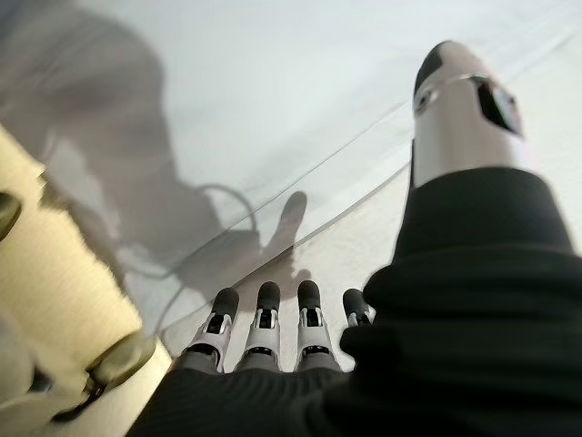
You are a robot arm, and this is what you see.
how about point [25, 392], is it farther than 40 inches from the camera No.
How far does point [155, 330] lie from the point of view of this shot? 10.6 inches or so.
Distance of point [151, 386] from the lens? Looks like 18.7 inches.
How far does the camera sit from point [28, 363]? It's about 17.4 inches away.
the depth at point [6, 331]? Depth: 17.5 inches.
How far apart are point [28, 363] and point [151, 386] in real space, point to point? I get 7.6 inches.
